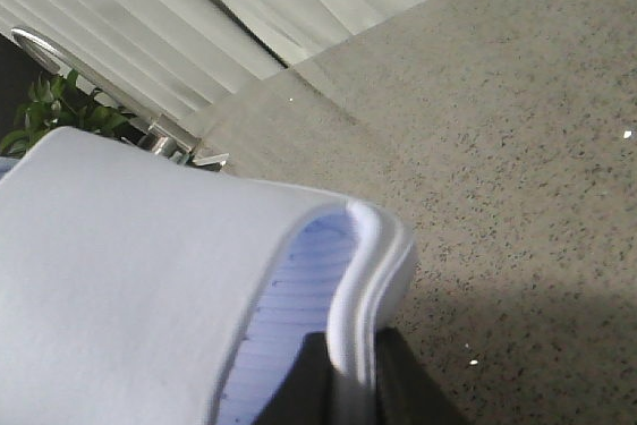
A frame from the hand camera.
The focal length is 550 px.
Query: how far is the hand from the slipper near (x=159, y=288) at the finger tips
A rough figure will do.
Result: 0.05 metres
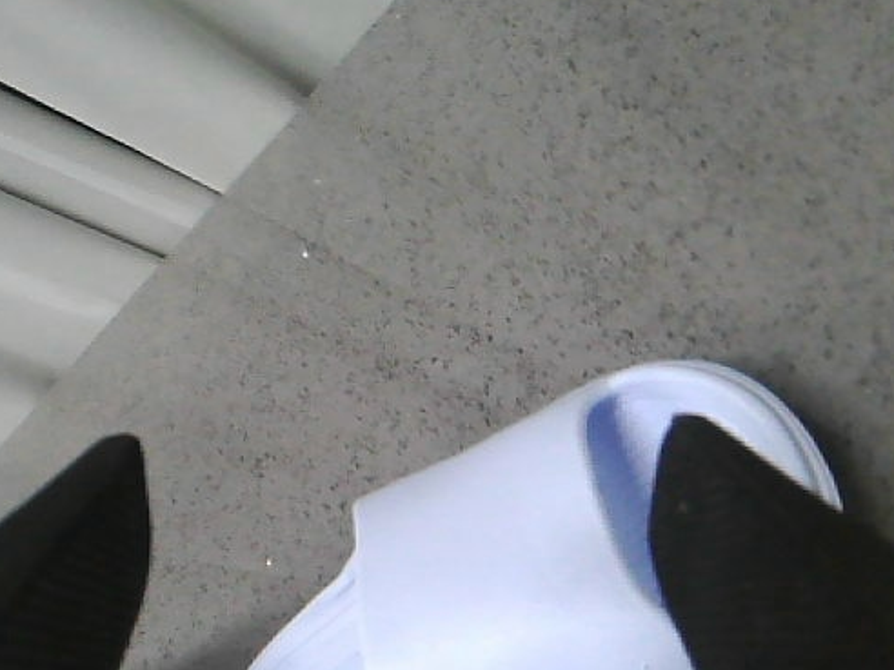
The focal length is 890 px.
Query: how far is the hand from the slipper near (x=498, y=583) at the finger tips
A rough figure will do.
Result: 0.13 metres
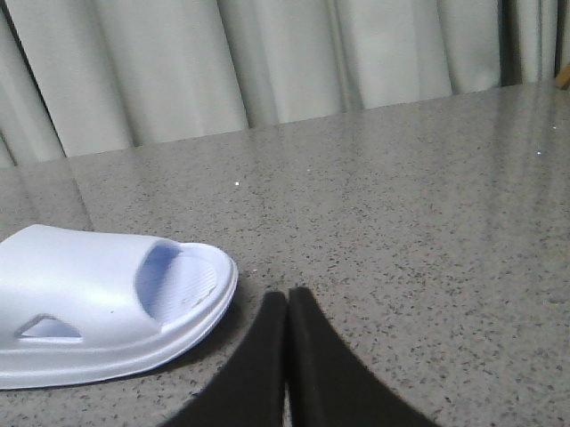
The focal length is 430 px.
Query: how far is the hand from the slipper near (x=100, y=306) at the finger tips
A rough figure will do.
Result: 0.14 metres
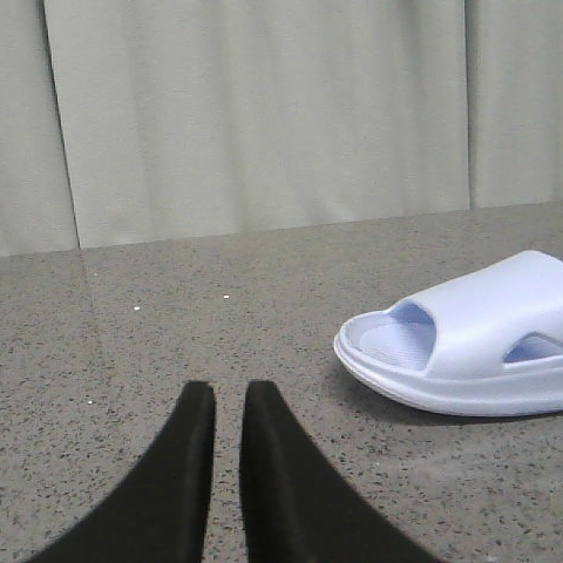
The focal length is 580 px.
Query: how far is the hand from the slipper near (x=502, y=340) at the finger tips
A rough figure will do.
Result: 0.21 metres
